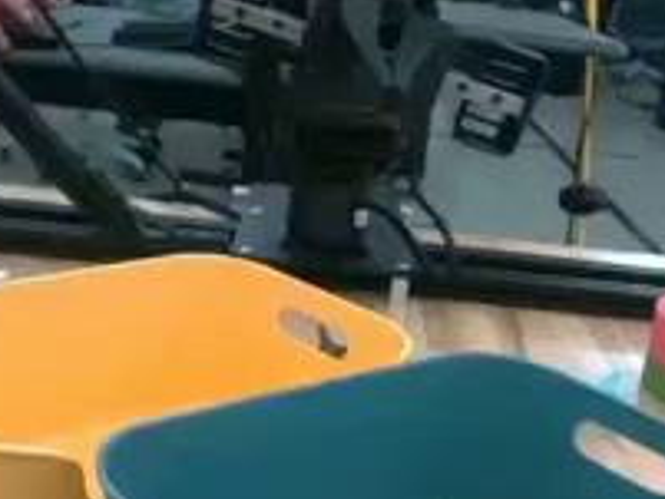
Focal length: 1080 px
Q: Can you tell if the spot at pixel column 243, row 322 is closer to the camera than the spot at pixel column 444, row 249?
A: yep
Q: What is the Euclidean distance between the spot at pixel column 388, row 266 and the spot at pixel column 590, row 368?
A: 162 mm
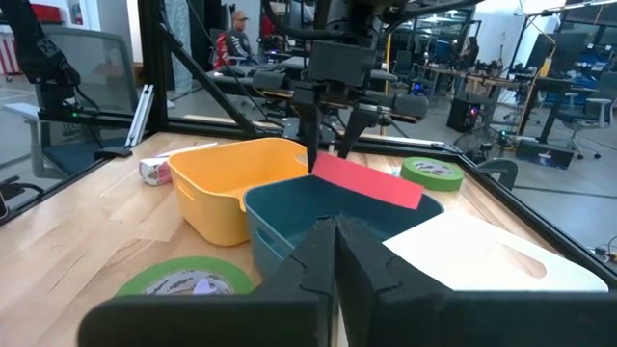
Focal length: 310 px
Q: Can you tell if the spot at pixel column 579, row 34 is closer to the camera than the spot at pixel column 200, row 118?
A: nope
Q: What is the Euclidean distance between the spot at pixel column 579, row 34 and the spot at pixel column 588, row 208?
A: 2111 mm
